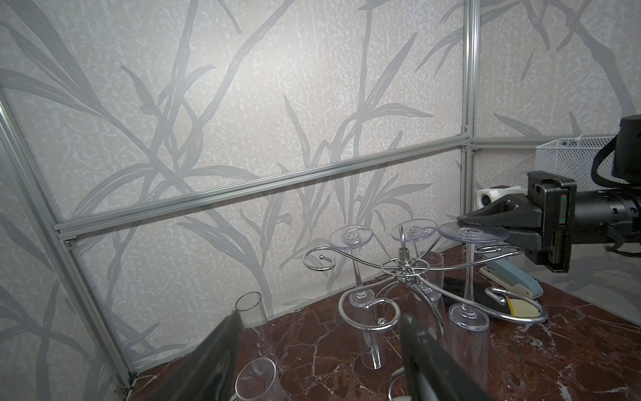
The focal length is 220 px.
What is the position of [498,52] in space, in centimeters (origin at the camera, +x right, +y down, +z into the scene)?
(55.6, -42.8, 69.7)

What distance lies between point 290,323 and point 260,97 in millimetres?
599

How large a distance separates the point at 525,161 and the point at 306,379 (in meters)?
0.845

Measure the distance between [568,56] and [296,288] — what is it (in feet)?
3.097

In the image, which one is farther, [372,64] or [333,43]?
[372,64]

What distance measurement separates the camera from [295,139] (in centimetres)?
64.6

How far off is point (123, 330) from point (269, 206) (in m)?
0.484

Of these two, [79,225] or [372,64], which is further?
[372,64]

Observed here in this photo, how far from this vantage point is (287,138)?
638 mm

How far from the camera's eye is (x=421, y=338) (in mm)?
76

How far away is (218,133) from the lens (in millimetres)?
577

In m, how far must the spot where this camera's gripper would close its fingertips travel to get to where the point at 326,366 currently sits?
0.531

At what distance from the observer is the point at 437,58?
745 millimetres

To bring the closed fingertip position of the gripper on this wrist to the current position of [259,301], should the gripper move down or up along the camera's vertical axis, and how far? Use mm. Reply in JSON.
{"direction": "down", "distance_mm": 117}

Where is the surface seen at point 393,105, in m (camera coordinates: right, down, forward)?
(0.239, -0.286, 0.726)

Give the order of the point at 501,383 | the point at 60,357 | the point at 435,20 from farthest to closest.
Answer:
1. the point at 435,20
2. the point at 60,357
3. the point at 501,383

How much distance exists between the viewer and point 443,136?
2.686 feet

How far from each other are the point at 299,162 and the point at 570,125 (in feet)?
2.361

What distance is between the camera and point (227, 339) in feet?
0.271

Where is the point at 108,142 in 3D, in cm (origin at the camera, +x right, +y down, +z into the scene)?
(-47.6, -12.0, 50.6)

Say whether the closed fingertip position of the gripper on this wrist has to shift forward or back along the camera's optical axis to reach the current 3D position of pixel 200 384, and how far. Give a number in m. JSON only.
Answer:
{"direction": "back", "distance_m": 0.029}

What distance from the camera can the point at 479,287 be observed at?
2.051ft

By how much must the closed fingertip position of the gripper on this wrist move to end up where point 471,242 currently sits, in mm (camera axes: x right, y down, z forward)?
(175, -5, 164)

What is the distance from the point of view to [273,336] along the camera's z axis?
2.051ft

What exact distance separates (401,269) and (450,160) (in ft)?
2.404

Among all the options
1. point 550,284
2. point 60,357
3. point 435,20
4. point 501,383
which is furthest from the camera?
point 435,20

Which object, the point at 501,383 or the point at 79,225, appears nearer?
the point at 501,383
